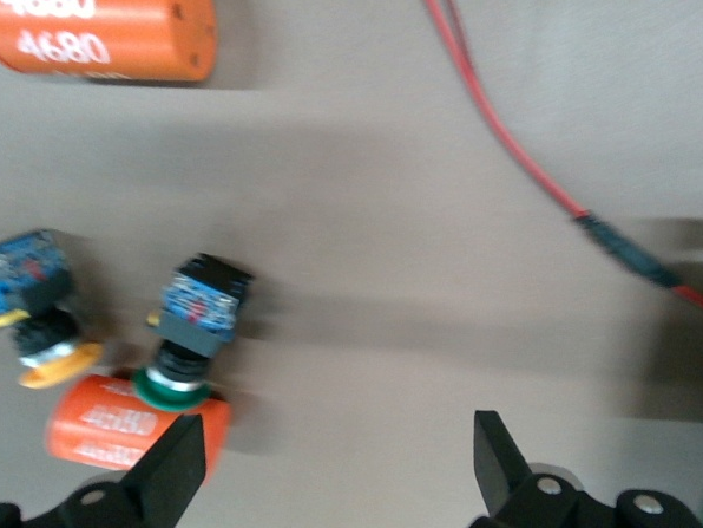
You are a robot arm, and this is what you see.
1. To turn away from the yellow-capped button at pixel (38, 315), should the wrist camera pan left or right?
Right
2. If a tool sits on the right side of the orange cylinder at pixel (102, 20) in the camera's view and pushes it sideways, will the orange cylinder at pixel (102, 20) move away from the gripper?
Yes
